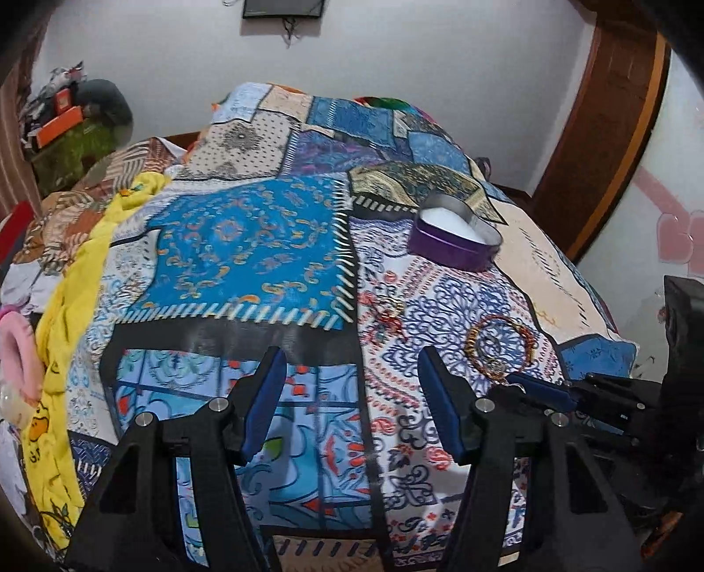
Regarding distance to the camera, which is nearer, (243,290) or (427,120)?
(243,290)

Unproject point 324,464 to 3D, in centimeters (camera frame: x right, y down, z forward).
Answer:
(-1.6, 10.2, 12.8)

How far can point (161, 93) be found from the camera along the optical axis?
917 millimetres

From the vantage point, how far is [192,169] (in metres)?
0.45

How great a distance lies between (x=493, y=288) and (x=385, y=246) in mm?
115

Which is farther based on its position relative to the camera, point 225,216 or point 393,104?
point 393,104

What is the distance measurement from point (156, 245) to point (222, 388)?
0.655 ft

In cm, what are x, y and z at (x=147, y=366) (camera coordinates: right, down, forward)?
(-14.6, 5.9, 14.5)

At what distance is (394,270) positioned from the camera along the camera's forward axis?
25.4cm

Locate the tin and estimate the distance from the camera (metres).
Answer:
[453,246], 0.238 metres

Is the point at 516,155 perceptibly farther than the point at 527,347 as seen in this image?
Yes

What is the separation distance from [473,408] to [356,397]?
10.1cm

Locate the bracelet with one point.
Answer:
[501,347]

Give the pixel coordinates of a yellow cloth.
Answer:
[65, 308]

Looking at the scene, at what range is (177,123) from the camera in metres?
1.09

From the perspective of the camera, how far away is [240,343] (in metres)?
0.17

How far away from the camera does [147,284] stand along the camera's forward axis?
0.22 metres

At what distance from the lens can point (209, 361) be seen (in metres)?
0.16

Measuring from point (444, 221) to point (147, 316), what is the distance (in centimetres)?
29.7

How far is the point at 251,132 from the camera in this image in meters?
0.52
